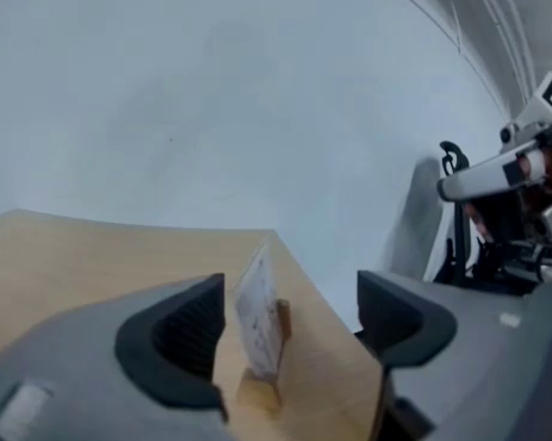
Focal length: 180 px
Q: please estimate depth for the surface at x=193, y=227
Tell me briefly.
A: Maybe 50.2cm.
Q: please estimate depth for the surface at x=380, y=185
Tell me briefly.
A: Maybe 64.9cm.
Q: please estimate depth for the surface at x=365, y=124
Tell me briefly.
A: Maybe 55.4cm.
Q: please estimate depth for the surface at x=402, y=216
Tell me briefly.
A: Maybe 73.8cm.
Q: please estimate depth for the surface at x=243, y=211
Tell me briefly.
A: Maybe 53.0cm.
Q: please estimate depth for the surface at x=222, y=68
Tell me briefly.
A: Maybe 38.3cm.
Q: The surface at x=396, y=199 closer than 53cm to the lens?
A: No
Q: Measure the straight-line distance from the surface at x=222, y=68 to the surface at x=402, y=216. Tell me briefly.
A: Straight line: 92.4cm.
